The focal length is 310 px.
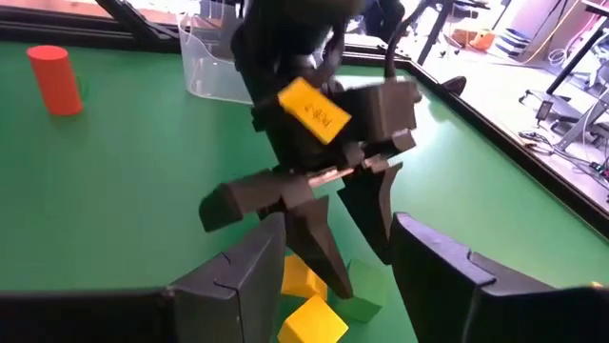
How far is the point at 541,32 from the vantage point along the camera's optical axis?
12.760 feet

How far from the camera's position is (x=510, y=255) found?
32.5 centimetres

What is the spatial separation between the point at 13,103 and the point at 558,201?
0.665 metres

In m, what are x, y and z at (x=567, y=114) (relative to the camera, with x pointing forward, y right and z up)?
(3.315, 2.787, 0.628)

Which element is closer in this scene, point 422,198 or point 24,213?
point 24,213

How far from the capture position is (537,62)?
4.098 metres

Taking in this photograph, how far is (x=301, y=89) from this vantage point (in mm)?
174

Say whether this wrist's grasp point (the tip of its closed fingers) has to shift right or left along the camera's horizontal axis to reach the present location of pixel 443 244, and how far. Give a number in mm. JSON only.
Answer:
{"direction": "right", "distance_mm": 23}

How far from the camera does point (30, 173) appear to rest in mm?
255

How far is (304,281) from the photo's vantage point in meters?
0.213

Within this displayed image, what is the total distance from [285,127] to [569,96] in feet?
15.572

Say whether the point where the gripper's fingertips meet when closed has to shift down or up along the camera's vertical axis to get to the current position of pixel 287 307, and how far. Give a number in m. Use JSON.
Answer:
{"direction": "down", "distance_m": 0.080}

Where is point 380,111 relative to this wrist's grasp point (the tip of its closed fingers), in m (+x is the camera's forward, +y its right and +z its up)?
(0.054, 0.027, 0.051)

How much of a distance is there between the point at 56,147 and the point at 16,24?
0.240 metres

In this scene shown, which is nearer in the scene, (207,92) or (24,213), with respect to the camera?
(24,213)

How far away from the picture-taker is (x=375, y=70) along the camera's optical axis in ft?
2.047

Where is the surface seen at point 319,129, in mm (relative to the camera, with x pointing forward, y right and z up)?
(171, 5, 24)

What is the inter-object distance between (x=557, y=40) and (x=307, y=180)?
511.2 centimetres

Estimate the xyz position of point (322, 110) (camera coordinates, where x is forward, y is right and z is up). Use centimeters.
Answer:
(17.1, 0.7, 3.4)

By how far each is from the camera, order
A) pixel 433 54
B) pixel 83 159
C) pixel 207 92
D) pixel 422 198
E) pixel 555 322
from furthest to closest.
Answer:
pixel 433 54, pixel 207 92, pixel 422 198, pixel 83 159, pixel 555 322

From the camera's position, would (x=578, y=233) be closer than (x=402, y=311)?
No

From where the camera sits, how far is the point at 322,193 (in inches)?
12.68

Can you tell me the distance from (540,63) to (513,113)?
168.0cm

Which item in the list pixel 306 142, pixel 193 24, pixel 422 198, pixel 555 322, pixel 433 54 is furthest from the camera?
pixel 433 54

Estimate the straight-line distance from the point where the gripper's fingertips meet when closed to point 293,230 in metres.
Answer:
0.082

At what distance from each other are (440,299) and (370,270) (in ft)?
0.535

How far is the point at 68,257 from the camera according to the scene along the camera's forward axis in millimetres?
213
